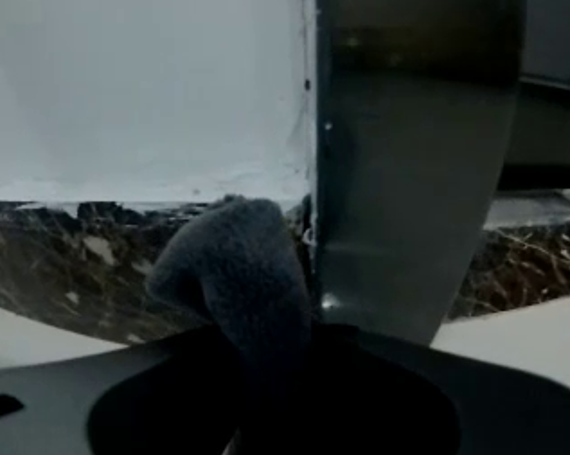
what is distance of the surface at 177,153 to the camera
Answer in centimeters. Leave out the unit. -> 11
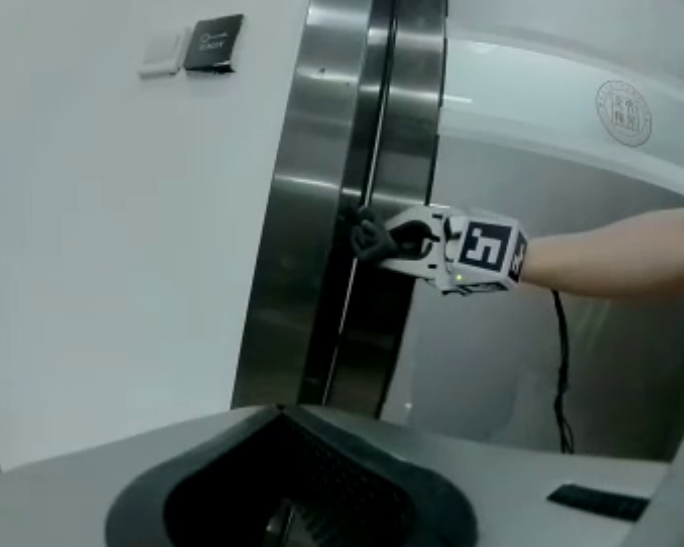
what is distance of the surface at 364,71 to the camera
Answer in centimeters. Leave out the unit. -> 28
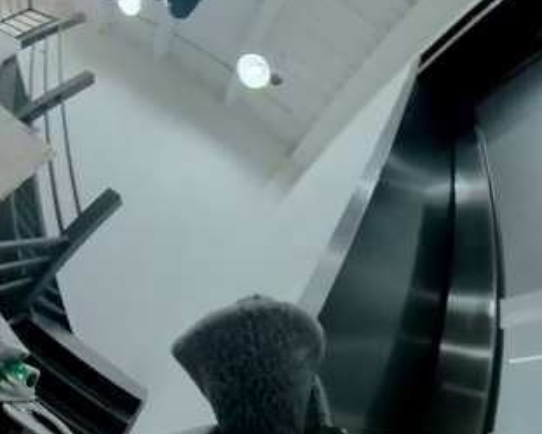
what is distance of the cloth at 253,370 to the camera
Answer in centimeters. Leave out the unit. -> 7
